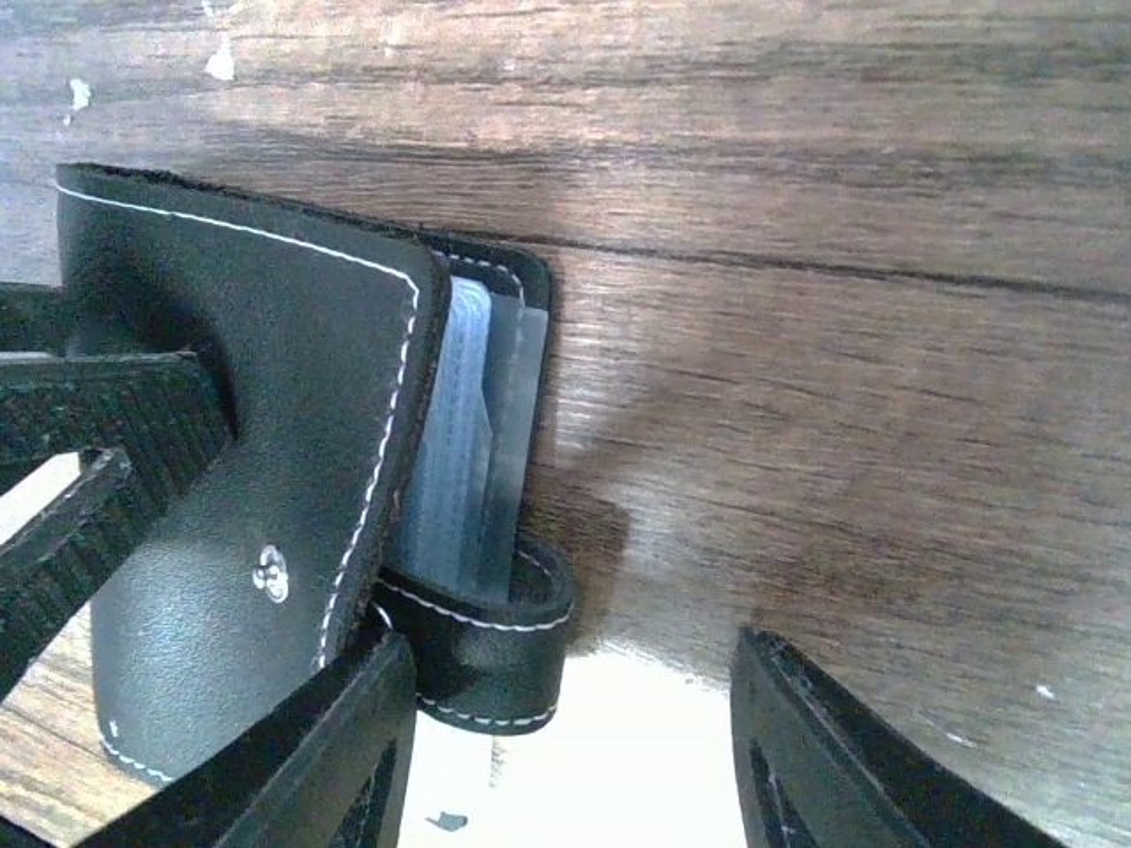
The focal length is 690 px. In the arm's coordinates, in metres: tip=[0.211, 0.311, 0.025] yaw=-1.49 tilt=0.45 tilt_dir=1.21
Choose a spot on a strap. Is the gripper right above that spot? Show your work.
Strap: at (488, 658)
Going straight down, the gripper lands at: (575, 669)
Gap right in the image ≈ -0.010 m
Gap up in the image ≈ 0.004 m
Image right, in the arm's axes = (cos(yaw), sin(yaw)) = (cos(-1.49), sin(-1.49)) = (0.081, -0.997)
Image up, in the arm's axes = (-sin(yaw), cos(yaw)) = (0.997, 0.081)
Move = gap right × image right + gap up × image up = -0.010 × (0.081, -0.997) + 0.004 × (0.997, 0.081) = (0.003, 0.010) m
Goal = tip + move = (0.211, 0.311) + (0.003, 0.010) = (0.214, 0.321) m
Length of the move = √(0.003² + 0.010²) = 0.010 m
Lined up (within 0.02 m)? 0.010 < 0.02, so yes
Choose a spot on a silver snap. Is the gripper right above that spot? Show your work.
Silver snap: at (269, 575)
Going straight down, the gripper lands at: (575, 669)
Gap right in the image ≈ -0.041 m
Gap up in the image ≈ 0.012 m
Image right, in the arm's axes = (cos(yaw), sin(yaw)) = (cos(-1.49), sin(-1.49)) = (0.081, -0.997)
Image up, in the arm's axes = (-sin(yaw), cos(yaw)) = (0.997, 0.081)
Move = gap right × image right + gap up × image up = -0.041 × (0.081, -0.997) + 0.012 × (0.997, 0.081) = (0.009, 0.042) m
Goal = tip + move = (0.211, 0.311) + (0.009, 0.042) = (0.220, 0.353) m
Length of the move = √(0.009² + 0.042²) = 0.043 m
Lined up (within 0.02 m)? 0.043 ≥ 0.02, so no
